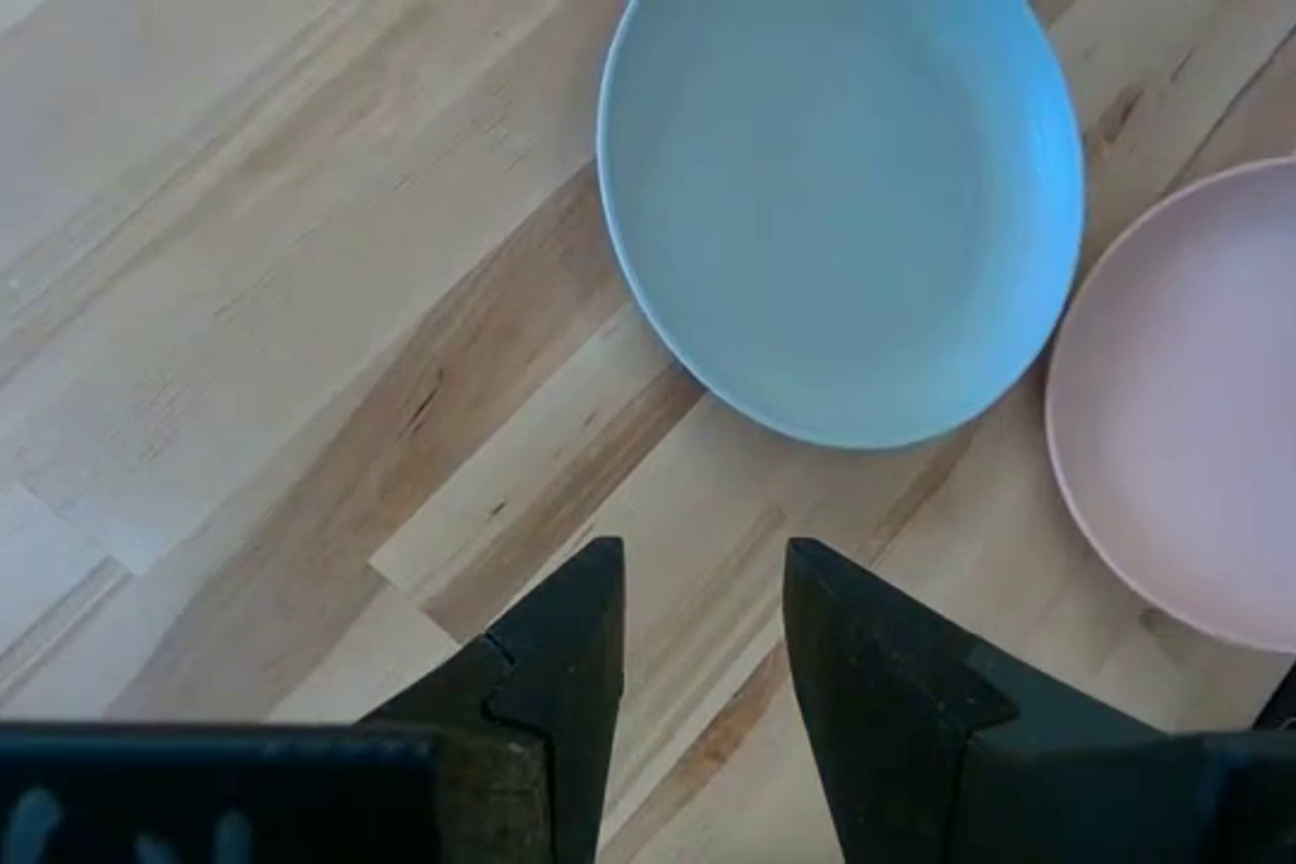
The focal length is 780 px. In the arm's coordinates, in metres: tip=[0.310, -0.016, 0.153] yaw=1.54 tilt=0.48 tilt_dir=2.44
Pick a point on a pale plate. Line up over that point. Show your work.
Pale plate: pixel (846, 205)
Going straight down, the gripper lands at: (526, 504)
Error right in the picture ~ 0.123 m
Error up in the picture ~ 0.114 m
Picture right, in the arm's axes = (cos(yaw), sin(yaw)) = (cos(1.54), sin(1.54)) = (0.031, 1.000)
Picture up, in the arm's axes = (-sin(yaw), cos(yaw)) = (-1.000, 0.031)
Move = error right * picture right + error up * picture up = 0.123 * (0.031, 1.000) + 0.114 * (-1.000, 0.031) = (-0.110, 0.127) m
Target = tip + move = (0.310, -0.016) + (-0.110, 0.127) = (0.200, 0.111) m
Length of the move = sqrt((-0.110)**2 + 0.127**2) = 0.168 m
Already lined up (within 0.02 m)? 0.168 >= 0.02, so no
